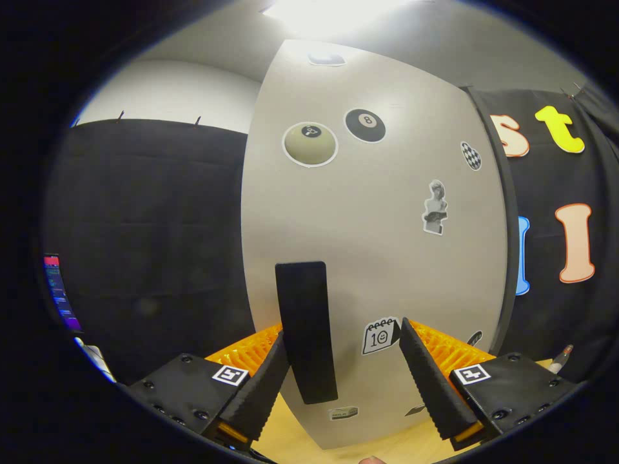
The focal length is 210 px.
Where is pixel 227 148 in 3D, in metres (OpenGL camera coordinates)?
(-0.490, 0.539, -1.063)

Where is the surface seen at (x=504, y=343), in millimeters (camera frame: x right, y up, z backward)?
(625, -437, -373)

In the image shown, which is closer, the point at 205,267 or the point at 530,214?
the point at 530,214

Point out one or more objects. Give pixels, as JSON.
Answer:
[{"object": "lit screen", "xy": [60, 293]}, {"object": "light wooden floor", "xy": [386, 444]}, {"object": "shoe cabinet door", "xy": [379, 225]}]

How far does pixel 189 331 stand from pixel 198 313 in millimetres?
121

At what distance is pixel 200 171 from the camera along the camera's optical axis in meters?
0.947

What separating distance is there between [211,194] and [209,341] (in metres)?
0.827

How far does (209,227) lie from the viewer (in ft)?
3.163

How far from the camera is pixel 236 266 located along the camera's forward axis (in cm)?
101.8

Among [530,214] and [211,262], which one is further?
[211,262]

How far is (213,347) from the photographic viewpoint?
0.829 m

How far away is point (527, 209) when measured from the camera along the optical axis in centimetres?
38.9

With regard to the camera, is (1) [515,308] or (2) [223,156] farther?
(2) [223,156]

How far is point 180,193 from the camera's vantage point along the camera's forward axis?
0.865 m

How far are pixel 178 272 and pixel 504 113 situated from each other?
1.552m

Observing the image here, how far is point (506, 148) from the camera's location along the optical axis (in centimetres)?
42.8

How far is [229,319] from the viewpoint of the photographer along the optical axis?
3.038 feet

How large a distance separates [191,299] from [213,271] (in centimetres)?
19.7
